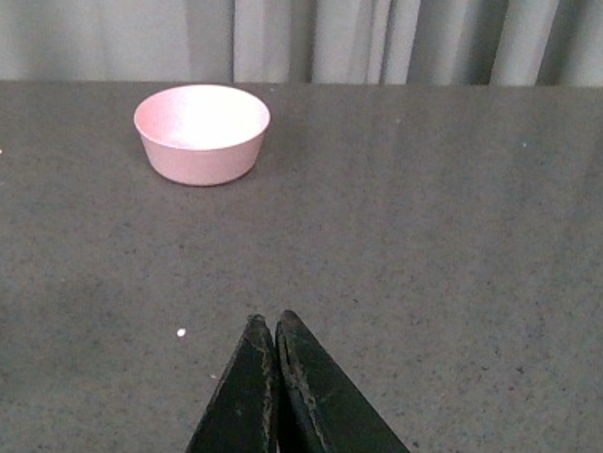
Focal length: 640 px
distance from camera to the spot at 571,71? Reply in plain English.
The spot at 571,71 is at a depth of 757 mm.
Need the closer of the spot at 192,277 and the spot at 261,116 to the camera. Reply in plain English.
Of the spot at 192,277 and the spot at 261,116, the lower depth value goes to the spot at 192,277.
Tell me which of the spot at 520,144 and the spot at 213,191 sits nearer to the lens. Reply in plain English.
Of the spot at 520,144 and the spot at 213,191, the lower depth value goes to the spot at 213,191.
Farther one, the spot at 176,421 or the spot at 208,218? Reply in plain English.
Looking at the spot at 176,421 and the spot at 208,218, the one further back is the spot at 208,218.
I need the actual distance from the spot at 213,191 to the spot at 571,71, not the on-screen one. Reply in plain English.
The spot at 213,191 and the spot at 571,71 are 464 mm apart.
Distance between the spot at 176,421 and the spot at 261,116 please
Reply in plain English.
The distance of the spot at 176,421 from the spot at 261,116 is about 298 mm.
